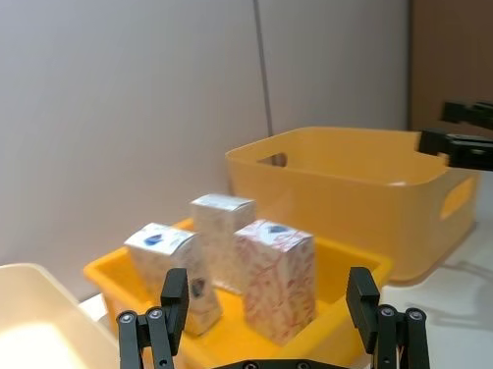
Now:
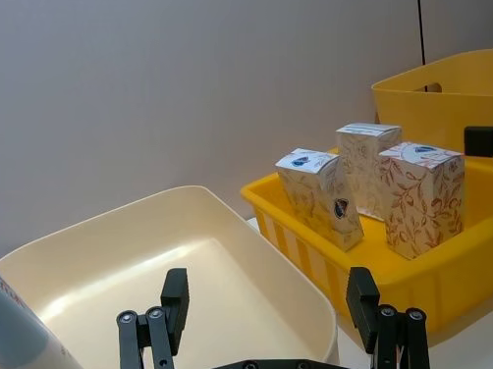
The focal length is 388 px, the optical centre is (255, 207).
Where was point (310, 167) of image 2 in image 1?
[165, 247]
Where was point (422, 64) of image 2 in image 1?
[270, 132]
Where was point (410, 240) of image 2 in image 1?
[267, 319]
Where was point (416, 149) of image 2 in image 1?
[270, 229]
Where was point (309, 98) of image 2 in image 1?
[164, 164]
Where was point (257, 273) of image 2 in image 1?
out of view
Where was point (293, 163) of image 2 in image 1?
[145, 241]
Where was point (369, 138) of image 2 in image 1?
[224, 212]
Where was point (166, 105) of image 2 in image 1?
out of view
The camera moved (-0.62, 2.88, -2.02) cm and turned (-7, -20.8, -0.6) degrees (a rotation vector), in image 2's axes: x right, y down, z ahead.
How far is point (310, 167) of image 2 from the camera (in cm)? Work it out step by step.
In image 1: (165, 247)
Lens distortion: small
Without the rotation = (165, 247) rotated by (7, 20.8, 0.6) degrees = (308, 198)
Disparity in y = 198 - 167 = 31 px
Pixels from centre = 198 - 207 = -9 px
Depth = (focal length * move down - pixels from centre * move ahead) / disparity = (388 * 2.88 - (-9) * (-2.02)) / 31 = (1117.44 - 18.18) / 31 = 1099.26 / 31 = 35.5 cm
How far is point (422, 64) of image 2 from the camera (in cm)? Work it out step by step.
In image 1: (270, 132)
Lens distortion: small
Without the rotation = (270, 132) rotated by (7, 20.8, 0.6) degrees = (424, 73)
Disparity in y = 73 - 64 = 9 px, too small to triangulate
Depth ~ 57.1 cm
